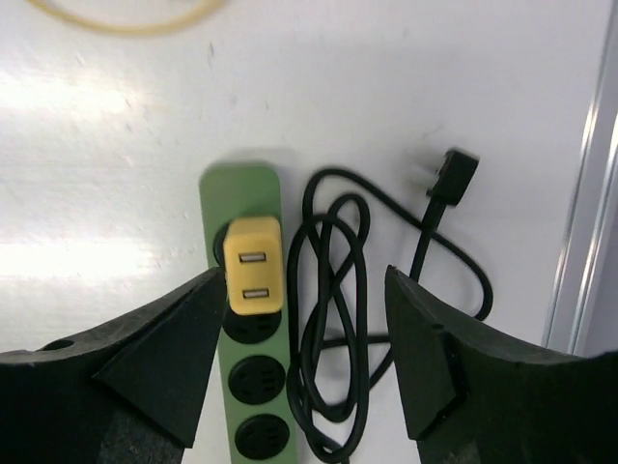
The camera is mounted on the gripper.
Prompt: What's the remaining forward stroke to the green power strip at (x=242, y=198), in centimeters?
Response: around 7.1 cm

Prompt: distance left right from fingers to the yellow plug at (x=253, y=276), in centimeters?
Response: left: 2.4 cm

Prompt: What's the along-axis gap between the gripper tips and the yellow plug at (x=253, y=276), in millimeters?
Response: around 16 mm

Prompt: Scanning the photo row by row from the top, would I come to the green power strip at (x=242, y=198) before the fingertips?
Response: yes

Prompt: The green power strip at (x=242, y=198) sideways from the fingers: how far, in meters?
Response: left: 0.038 m

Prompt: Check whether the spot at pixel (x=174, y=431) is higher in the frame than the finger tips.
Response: no

